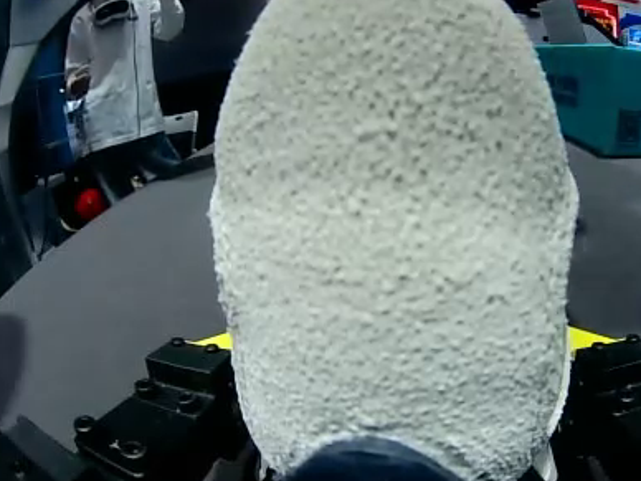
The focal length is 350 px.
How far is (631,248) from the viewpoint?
0.159m

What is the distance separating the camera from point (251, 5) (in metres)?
2.211

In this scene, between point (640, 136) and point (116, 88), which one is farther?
point (116, 88)

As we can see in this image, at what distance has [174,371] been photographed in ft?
0.260

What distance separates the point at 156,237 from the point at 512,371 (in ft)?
1.008

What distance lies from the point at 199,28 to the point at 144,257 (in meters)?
2.807

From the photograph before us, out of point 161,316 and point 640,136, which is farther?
point 640,136

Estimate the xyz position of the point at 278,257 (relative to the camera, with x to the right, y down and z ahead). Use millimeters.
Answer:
(-6, 2, 52)

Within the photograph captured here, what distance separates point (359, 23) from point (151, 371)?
92 mm

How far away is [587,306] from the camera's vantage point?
13.3 cm

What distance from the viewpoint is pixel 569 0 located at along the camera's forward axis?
51.5 cm

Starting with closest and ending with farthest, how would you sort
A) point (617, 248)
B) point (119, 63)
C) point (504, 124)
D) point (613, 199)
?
point (504, 124)
point (617, 248)
point (613, 199)
point (119, 63)

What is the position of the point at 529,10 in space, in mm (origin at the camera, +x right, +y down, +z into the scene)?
(1486, -1729, 1863)

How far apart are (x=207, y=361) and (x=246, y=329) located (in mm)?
36

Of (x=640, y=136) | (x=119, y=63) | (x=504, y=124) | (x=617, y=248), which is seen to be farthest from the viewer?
(x=119, y=63)

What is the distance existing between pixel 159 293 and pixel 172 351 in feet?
0.466

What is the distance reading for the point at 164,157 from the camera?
1.398 m

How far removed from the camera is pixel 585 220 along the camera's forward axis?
20.2 cm

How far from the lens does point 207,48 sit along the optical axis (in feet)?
7.840

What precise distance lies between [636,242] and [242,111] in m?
0.247

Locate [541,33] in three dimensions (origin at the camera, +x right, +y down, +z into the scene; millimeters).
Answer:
(1592, -1557, 1911)

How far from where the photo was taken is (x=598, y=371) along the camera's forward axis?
0.183 feet

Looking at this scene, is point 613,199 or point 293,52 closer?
point 293,52
